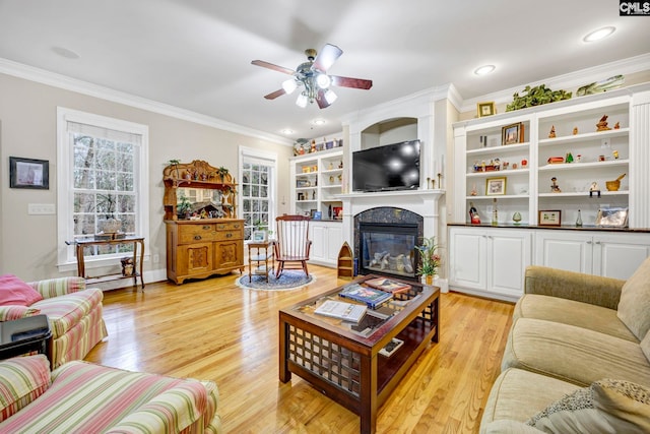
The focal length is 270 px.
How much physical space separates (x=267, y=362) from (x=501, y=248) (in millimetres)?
2842

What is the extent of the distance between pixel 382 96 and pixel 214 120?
111 inches

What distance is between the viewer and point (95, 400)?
2.99 ft

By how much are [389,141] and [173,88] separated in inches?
126

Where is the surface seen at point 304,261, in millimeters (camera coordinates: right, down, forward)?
(-317, 680, 4043)

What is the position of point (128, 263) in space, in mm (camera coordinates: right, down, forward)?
(-2658, 632, 3592)

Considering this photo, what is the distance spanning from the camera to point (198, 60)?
2781mm

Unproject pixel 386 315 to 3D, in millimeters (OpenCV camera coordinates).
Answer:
(398, 638, 1721)

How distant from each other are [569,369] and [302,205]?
17.4 feet

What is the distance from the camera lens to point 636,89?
2631 millimetres

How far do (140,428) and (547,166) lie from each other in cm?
406

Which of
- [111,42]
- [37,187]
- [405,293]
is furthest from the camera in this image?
[37,187]

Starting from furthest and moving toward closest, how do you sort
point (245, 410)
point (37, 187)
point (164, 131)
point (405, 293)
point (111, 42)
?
point (164, 131)
point (37, 187)
point (111, 42)
point (405, 293)
point (245, 410)

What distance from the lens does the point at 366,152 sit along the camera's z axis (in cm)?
409

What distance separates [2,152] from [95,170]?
0.81 m

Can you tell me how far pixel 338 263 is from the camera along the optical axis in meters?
4.38

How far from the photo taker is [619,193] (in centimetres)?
277

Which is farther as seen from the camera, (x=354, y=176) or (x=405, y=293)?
(x=354, y=176)

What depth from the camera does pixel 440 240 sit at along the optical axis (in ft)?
11.7

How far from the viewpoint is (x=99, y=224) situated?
357 cm

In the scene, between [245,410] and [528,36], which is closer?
[245,410]

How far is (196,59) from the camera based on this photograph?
2766 mm

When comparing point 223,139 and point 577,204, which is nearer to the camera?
point 577,204
